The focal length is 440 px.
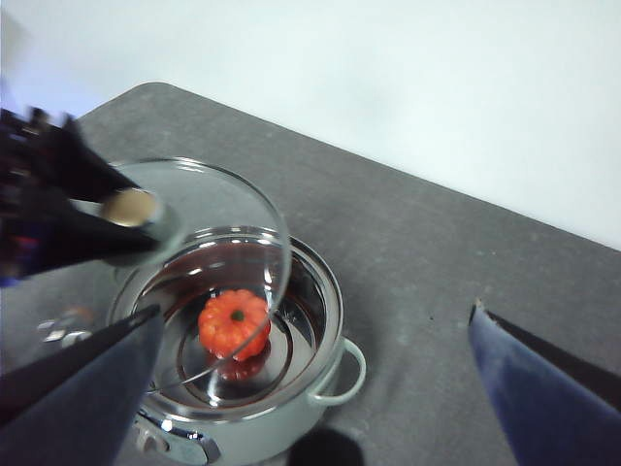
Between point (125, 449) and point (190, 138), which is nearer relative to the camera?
point (125, 449)

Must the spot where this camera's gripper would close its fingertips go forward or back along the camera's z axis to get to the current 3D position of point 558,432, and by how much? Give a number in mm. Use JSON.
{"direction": "back", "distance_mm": 42}

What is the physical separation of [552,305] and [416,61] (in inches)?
16.87

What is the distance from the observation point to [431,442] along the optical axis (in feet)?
1.647

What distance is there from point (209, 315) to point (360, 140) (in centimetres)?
50.5

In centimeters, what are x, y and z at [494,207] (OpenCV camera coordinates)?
(31.5, -4.4, 78.5)

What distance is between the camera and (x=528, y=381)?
0.332 feet

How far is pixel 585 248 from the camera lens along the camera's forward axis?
2.384ft

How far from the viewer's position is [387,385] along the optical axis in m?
0.545

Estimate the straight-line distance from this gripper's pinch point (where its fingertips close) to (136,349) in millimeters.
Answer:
51

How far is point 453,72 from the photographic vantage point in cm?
68.8

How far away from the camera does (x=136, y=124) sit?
35.10 inches

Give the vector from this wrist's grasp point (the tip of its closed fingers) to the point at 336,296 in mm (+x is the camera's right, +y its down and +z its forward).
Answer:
(20, 44, 337)

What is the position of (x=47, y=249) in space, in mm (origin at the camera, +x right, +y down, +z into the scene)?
(-152, 10, 246)

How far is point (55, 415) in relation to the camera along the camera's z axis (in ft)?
0.266

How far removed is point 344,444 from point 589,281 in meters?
0.460

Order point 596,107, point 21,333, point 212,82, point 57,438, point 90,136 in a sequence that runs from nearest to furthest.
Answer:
1. point 57,438
2. point 21,333
3. point 596,107
4. point 90,136
5. point 212,82

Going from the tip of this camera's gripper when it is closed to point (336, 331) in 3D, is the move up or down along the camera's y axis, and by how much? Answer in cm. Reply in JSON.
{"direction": "down", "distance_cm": 7.6}

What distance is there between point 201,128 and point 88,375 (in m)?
0.863

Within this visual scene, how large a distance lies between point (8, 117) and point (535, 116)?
2.191ft

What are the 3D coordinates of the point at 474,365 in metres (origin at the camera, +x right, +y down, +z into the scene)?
(0.204, 0.175, 0.573)

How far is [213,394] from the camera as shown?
492mm

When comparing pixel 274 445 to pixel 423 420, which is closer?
pixel 274 445

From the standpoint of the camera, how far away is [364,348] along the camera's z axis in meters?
0.580

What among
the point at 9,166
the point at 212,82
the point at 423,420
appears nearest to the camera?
the point at 9,166

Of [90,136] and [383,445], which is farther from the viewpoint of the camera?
[90,136]

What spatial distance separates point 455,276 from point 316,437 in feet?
1.052
